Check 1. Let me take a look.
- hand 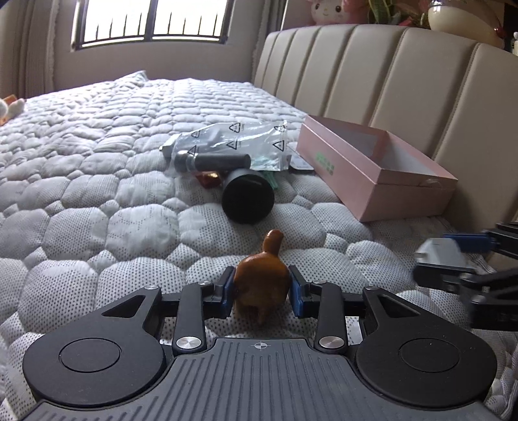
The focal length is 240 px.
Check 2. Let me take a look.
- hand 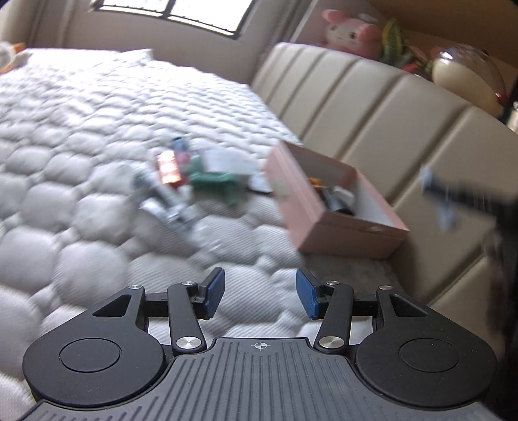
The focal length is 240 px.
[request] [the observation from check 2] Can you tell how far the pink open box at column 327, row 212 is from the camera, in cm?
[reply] approx. 27.4 centimetres
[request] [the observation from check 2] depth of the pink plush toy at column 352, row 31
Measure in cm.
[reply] approx. 90.3 centimetres
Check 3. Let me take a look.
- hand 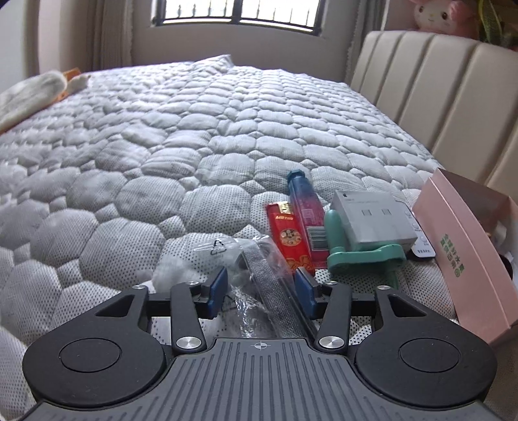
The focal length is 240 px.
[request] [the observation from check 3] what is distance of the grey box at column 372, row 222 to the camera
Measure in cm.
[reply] approx. 20.1 centimetres
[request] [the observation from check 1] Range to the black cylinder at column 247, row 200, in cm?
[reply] approx. 22.3 centimetres
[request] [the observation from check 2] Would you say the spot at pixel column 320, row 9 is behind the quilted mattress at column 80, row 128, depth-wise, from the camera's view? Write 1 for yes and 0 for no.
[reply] 1
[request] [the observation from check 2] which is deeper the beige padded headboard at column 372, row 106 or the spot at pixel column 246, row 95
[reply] the spot at pixel column 246, row 95
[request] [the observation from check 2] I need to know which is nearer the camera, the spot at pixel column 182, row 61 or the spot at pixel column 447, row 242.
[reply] the spot at pixel column 447, row 242
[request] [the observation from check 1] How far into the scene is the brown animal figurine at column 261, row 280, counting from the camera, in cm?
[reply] approx. 12.8 centimetres
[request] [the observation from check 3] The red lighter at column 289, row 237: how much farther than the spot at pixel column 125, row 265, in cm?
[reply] approx. 3.6 centimetres
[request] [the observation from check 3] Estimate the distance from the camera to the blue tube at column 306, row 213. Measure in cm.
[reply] approx. 22.4 centimetres
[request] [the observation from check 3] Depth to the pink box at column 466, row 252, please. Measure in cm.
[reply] approx. 16.5 centimetres
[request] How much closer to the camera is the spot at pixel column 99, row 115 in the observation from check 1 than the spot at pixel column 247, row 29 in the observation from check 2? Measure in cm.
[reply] 120.5 centimetres
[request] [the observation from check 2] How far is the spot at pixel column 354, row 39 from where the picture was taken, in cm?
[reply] approx. 91.0 centimetres
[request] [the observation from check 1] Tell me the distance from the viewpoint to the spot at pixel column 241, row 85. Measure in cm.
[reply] approx. 106.4 centimetres
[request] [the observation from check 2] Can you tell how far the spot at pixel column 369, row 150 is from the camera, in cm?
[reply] approx. 48.0 centimetres
